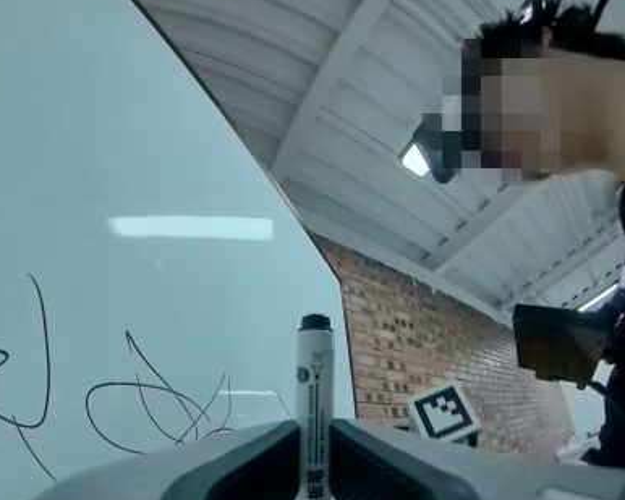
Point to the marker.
(311, 406)

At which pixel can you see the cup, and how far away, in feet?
can't see any cup

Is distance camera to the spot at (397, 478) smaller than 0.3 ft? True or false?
true

